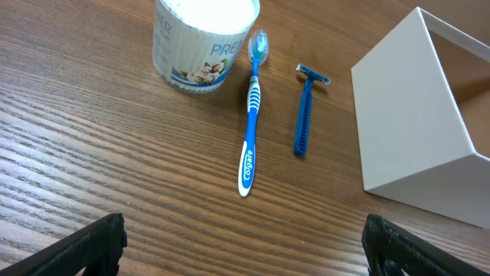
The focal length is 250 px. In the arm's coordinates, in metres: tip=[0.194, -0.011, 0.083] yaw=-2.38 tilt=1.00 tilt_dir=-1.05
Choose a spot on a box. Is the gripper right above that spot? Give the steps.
Box: at (421, 76)
Spot straight below the gripper: (194, 247)
Offset right in the image: about 0.183 m
Offset up in the image: about 0.150 m
Image right, in the arm's axes = (cos(yaw), sin(yaw)) = (cos(-2.38), sin(-2.38)) = (-0.724, -0.690)
Image up, in the arm's axes = (-sin(yaw), cos(yaw)) = (0.690, -0.724)
Move = offset right * image right + offset up * image up = 0.183 * (-0.724, -0.690) + 0.150 * (0.690, -0.724) = (-0.029, -0.235) m
New position = tip + move = (0.194, -0.011) + (-0.029, -0.235) = (0.165, -0.246) m
Distance to move = sqrt((-0.029)^2 + (-0.235)^2) = 0.237 m
Lined up (within 0.02 m)? 0.237 >= 0.02, so no
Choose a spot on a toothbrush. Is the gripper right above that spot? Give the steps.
Toothbrush: at (259, 41)
Spot straight below the gripper: (194, 247)
Offset right in the image: about 0.045 m
Offset up in the image: about 0.208 m
Image right, in the arm's axes = (cos(yaw), sin(yaw)) = (cos(-2.38), sin(-2.38)) = (-0.724, -0.690)
Image up, in the arm's axes = (-sin(yaw), cos(yaw)) = (0.690, -0.724)
Move = offset right * image right + offset up * image up = 0.045 * (-0.724, -0.690) + 0.208 * (0.690, -0.724) = (0.111, -0.182) m
New position = tip + move = (0.194, -0.011) + (0.111, -0.182) = (0.305, -0.193) m
Distance to move = sqrt(0.111^2 + (-0.182)^2) = 0.213 m
Lined up (within 0.02 m)? 0.213 >= 0.02, so no
